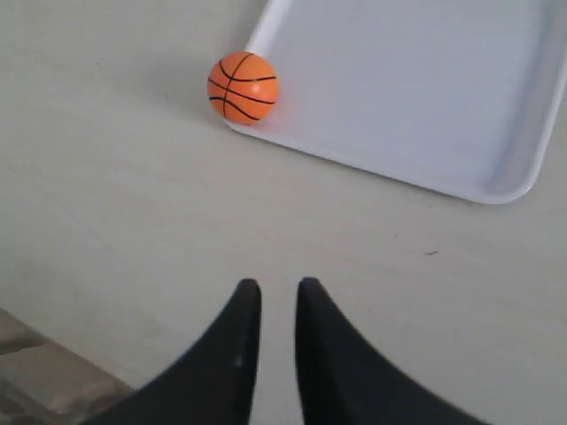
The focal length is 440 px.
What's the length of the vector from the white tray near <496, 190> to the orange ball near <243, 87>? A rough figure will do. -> Measured in 3D, the distance from the white tray near <496, 190> to the orange ball near <243, 87> is 20 centimetres.
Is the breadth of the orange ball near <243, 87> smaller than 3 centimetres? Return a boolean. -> False
